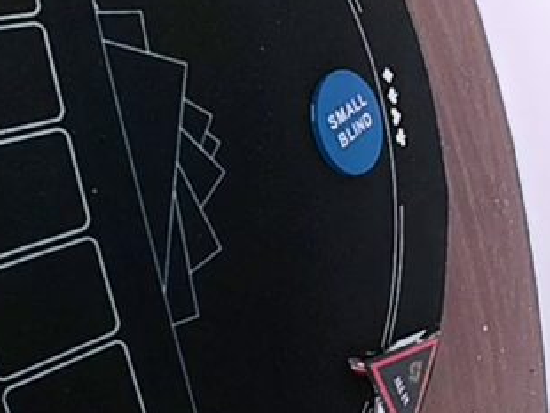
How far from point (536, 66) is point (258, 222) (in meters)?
0.275

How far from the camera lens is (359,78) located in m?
0.282

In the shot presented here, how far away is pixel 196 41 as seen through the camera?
21.9 cm

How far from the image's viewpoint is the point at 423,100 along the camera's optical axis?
0.329 m

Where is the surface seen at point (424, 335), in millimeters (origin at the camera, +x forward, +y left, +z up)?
(309, -80, -67)

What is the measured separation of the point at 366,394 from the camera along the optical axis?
0.280 metres

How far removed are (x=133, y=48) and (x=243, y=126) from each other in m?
0.054

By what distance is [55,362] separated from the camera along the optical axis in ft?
0.565

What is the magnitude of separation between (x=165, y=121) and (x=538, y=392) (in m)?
0.403

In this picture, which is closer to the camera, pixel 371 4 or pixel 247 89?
pixel 247 89

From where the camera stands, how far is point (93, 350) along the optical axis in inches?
7.17

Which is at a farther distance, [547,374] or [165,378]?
[547,374]

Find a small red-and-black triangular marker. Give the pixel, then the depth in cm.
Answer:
(403, 387), 28.5 cm

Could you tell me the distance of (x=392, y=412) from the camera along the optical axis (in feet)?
0.911

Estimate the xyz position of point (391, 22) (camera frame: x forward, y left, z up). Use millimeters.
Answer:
(312, -63, 100)

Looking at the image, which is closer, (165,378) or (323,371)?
(165,378)

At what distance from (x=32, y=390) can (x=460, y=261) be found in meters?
0.267

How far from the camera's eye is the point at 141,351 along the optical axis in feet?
0.638
